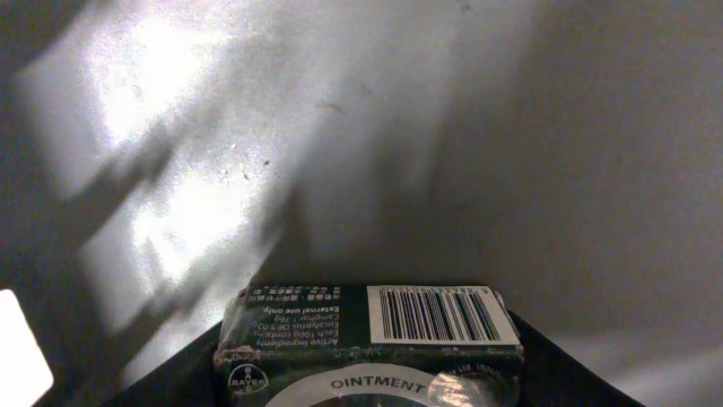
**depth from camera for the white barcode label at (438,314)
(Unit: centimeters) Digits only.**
7.5

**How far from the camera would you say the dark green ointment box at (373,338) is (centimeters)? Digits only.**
6.9

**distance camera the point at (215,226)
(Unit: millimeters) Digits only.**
83

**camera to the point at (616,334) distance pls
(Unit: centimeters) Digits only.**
10.1

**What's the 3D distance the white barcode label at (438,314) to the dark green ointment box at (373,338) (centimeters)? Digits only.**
1.5

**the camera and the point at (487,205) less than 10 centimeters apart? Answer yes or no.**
Yes

